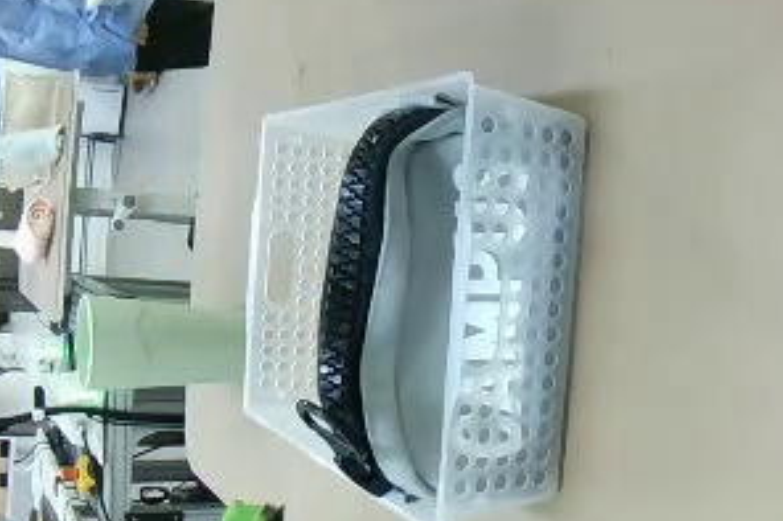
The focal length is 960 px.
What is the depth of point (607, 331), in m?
0.447
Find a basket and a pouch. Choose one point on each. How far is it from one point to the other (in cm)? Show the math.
Basket: pixel (548, 178), depth: about 45.9 cm
Pouch: pixel (424, 313), depth: about 46.0 cm
Gap across the image: about 8.8 cm
Depth gap = 46.0 - 45.9 = 0.1 cm
Total distance = sqrt(gap across the image^2 + depth gap^2) = sqrt(8.8^2 + 0.1^2) = 8.8 cm
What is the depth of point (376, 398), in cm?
45.1
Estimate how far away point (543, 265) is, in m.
0.461
